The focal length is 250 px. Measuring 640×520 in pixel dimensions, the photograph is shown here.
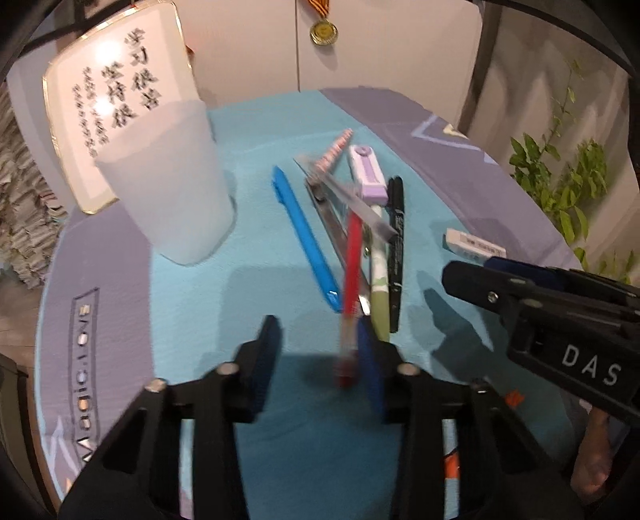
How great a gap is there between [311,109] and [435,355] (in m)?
0.336

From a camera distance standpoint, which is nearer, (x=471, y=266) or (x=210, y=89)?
(x=471, y=266)

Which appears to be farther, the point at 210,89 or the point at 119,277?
the point at 210,89

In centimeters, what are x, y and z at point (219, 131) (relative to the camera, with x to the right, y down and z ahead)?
(-13.6, -17.3, 27.3)

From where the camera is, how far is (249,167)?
221 mm

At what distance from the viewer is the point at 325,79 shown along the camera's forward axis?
1.560 ft

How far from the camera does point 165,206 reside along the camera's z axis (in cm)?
11.5

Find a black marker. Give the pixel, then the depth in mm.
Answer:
[397,256], 152 mm

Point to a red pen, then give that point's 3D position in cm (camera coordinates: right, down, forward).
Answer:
(352, 271), at (1.9, 0.6, 14.8)

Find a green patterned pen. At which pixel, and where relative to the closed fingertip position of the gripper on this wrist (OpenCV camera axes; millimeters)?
(377, 288), offset (33, -19, 8)

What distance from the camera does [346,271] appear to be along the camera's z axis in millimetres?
152

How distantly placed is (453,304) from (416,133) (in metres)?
0.235

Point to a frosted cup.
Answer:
(172, 180)

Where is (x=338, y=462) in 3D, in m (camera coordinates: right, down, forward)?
(0.008, 0.100, 0.092)

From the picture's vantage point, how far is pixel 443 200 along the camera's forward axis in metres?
0.198

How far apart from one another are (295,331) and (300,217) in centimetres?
8.2

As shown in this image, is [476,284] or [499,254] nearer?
[476,284]

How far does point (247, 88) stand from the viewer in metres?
0.448

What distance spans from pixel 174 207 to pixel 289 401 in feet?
0.406

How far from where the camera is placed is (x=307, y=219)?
0.182 meters

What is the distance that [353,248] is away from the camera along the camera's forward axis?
0.511 ft

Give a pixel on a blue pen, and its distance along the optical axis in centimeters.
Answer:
(304, 241), 16.5 centimeters
